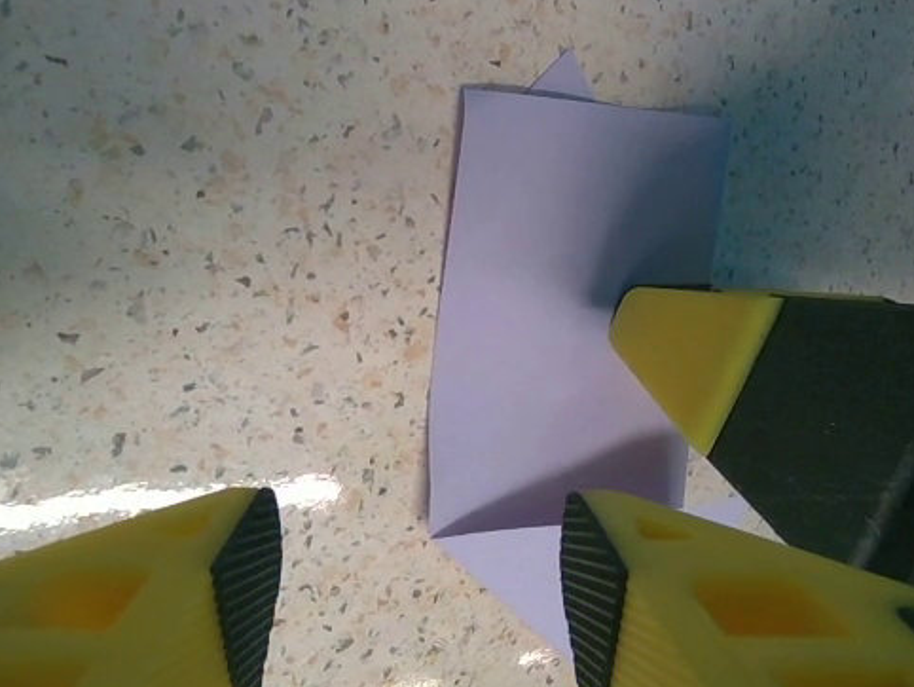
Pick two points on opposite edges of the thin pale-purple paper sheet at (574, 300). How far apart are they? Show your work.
Actual span ≈ 14.6 cm
Opposite edges: (538, 631), (597, 103)
Span in pixels = √((597 - 538)² + (631 - 103)²) = 531 px
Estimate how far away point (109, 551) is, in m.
0.072
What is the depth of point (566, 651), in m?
0.218
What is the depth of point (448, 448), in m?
0.173
